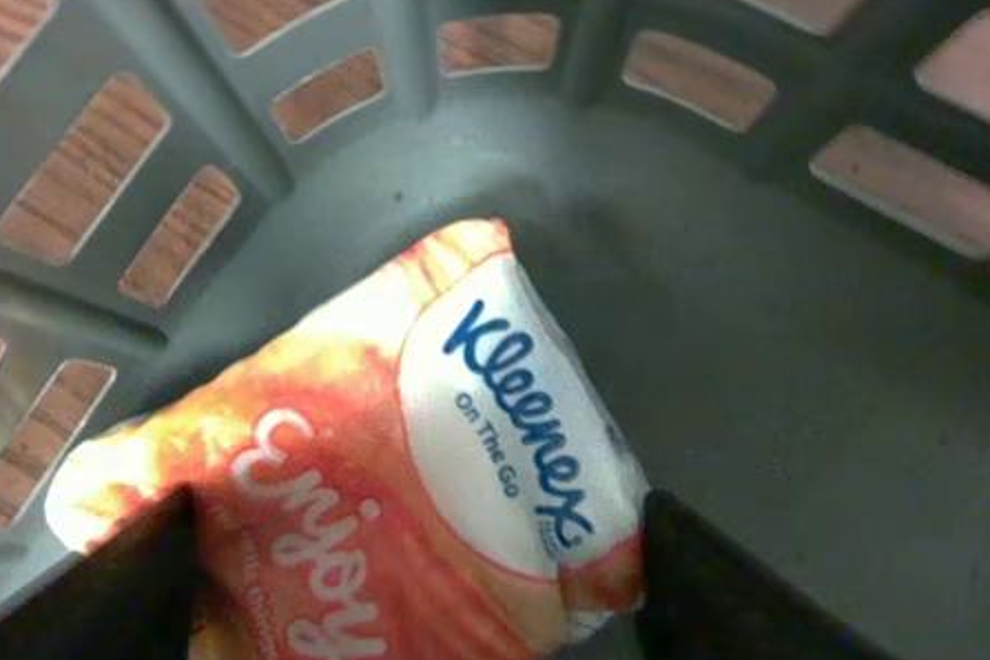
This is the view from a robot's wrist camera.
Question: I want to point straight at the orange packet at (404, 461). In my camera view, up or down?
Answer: Up

